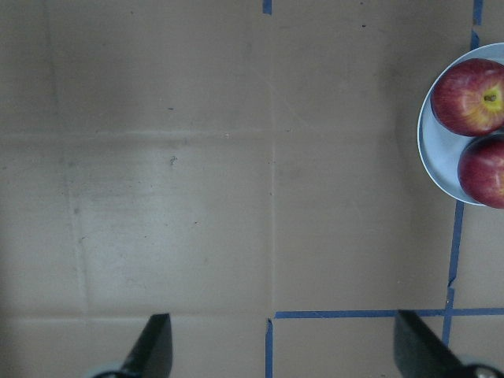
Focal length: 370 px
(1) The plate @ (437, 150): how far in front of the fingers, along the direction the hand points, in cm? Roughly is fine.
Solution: 28 cm.
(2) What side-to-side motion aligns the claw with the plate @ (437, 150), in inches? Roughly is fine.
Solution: 8 in right.
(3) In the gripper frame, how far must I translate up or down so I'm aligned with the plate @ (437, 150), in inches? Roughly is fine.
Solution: 3 in up.
